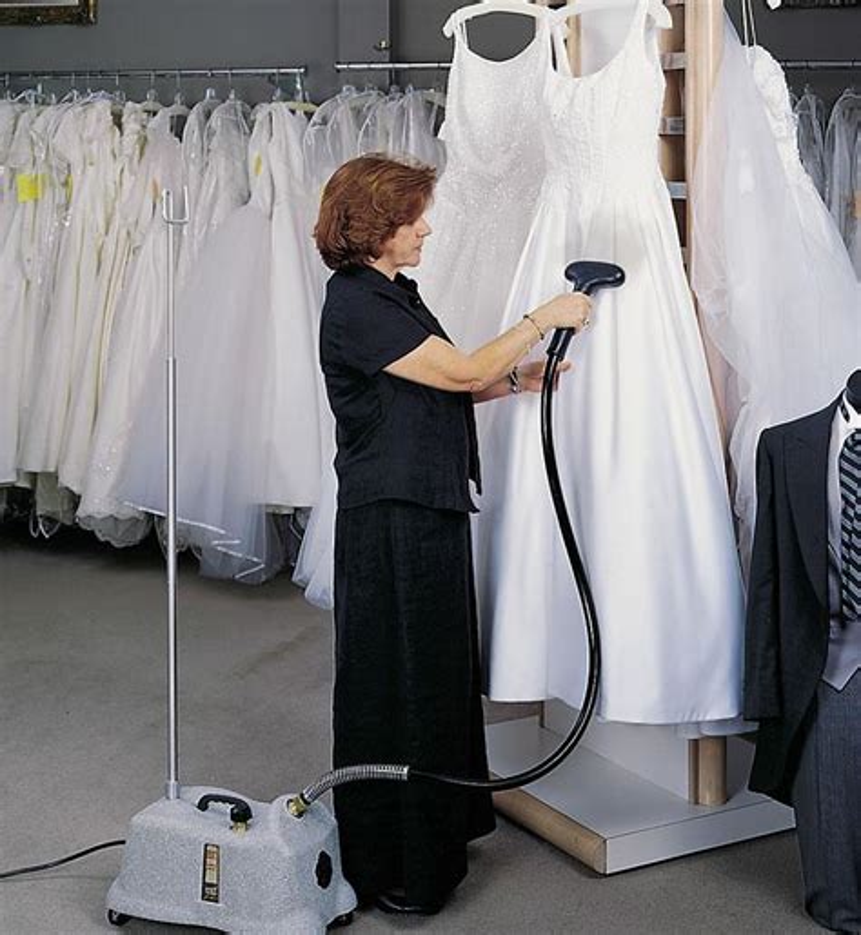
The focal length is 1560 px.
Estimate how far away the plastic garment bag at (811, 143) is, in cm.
526.6
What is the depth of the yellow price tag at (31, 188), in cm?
569.9
